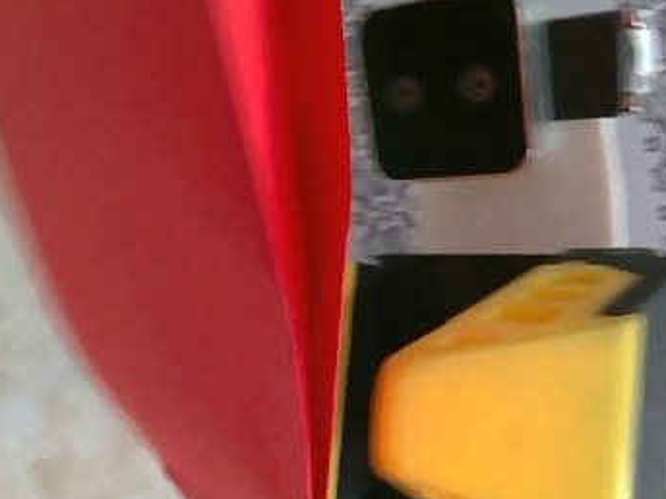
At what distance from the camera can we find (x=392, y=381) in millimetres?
88

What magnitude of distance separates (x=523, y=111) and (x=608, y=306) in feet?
0.228

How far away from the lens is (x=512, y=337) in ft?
0.299

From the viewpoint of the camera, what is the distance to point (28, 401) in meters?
0.341

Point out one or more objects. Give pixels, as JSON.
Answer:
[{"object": "paper", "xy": [167, 130]}]

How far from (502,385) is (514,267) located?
0.204 feet

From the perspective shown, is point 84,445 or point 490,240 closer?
point 490,240

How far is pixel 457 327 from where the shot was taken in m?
0.096

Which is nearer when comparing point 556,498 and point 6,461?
point 556,498

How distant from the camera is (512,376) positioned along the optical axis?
8.9 cm

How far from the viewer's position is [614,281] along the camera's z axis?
10.9 centimetres

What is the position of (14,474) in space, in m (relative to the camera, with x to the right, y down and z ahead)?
(-0.140, 0.099, 0.323)

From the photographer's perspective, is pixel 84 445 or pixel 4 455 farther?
pixel 84 445

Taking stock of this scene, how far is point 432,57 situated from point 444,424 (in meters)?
0.100

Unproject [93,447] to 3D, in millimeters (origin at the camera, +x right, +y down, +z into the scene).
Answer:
(-121, 100, 375)

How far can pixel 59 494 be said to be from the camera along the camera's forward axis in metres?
0.345

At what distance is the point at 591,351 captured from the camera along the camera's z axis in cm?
9.1

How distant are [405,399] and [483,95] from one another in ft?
0.303
